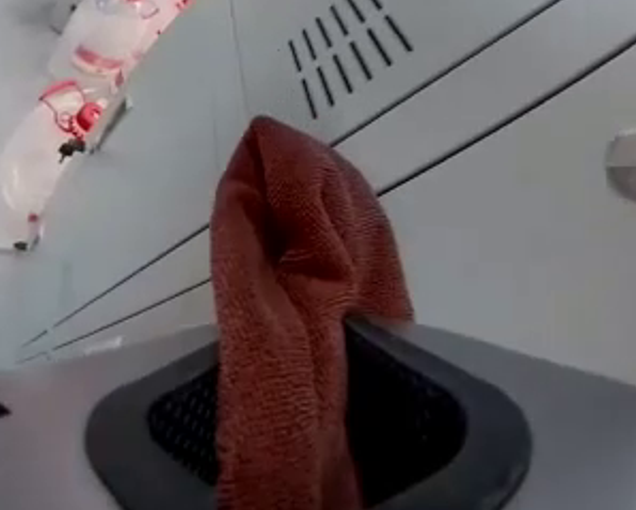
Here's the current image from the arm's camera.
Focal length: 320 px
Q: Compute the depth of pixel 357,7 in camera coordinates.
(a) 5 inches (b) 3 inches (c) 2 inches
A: (a) 5 inches
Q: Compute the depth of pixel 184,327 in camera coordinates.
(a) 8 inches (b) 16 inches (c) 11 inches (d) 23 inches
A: (a) 8 inches
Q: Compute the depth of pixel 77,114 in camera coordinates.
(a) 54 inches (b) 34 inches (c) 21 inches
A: (c) 21 inches
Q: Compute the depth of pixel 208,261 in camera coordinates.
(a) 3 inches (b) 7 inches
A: (b) 7 inches
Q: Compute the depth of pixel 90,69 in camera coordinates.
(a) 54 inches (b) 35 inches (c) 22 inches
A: (b) 35 inches
